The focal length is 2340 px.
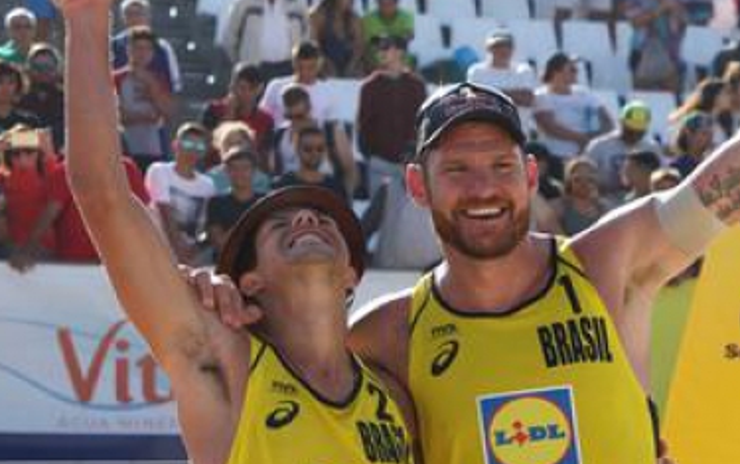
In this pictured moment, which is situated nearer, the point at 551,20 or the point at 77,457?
the point at 77,457

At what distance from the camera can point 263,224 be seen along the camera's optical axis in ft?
12.7

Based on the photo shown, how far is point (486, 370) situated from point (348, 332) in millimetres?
263

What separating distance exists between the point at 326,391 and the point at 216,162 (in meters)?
8.20

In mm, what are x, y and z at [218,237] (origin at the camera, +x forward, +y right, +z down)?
(10696, -689, 27)

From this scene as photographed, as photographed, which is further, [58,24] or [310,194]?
[58,24]

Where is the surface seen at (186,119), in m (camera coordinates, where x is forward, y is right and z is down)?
(13.98, -1.09, -0.67)

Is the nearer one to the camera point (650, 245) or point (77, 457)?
point (650, 245)

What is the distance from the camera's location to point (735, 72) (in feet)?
41.6

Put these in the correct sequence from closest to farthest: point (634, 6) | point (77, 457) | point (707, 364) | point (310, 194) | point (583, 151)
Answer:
point (310, 194), point (707, 364), point (77, 457), point (583, 151), point (634, 6)

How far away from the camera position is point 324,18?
519 inches

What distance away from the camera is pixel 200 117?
13.8 m

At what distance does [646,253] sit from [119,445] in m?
6.66

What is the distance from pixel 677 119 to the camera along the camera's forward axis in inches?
471

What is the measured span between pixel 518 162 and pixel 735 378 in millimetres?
3633

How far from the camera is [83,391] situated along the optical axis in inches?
430

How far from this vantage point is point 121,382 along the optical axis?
36.0 ft

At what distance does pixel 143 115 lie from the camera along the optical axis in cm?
1227

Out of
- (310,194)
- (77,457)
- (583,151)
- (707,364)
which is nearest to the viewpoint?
(310,194)

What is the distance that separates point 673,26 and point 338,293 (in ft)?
37.8

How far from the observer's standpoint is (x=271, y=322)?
377 cm

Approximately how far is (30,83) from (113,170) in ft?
27.0

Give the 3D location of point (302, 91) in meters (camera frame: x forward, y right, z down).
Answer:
(11.86, -0.34, -0.71)
